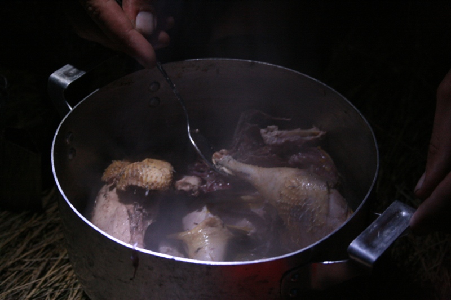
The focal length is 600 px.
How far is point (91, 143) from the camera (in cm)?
61.7
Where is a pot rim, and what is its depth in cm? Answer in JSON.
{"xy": [224, 263], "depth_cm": 42.4}
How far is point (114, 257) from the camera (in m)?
0.450
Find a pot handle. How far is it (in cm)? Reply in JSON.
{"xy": [355, 251], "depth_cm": 41.2}
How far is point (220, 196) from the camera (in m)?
0.628
